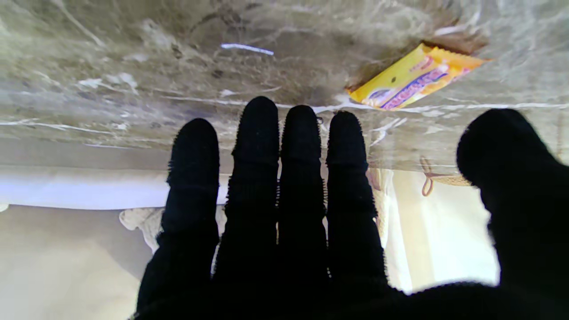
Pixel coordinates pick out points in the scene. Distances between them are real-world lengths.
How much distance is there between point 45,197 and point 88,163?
0.064 metres

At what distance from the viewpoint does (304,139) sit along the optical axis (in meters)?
0.109

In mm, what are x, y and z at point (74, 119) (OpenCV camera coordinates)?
(-204, -37, 232)

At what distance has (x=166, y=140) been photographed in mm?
282

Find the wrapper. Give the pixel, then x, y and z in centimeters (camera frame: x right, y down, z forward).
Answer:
(414, 78), at (7.0, -4.3, 13.1)

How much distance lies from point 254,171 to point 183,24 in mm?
74

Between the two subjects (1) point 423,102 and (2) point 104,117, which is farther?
(2) point 104,117

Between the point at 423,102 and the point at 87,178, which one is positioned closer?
the point at 423,102

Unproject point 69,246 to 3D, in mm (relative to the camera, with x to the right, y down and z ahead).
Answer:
(-256, 106, 284)

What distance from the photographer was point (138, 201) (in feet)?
1.040

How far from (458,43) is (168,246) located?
0.146 meters

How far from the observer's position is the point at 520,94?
0.142 m

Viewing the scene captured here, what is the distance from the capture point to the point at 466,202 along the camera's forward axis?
0.340 m

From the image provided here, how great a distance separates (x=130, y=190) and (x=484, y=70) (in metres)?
0.372

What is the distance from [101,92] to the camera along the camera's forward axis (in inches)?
6.95

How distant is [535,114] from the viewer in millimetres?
163

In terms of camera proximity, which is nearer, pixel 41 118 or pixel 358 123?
pixel 358 123

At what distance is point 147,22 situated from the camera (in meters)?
0.110
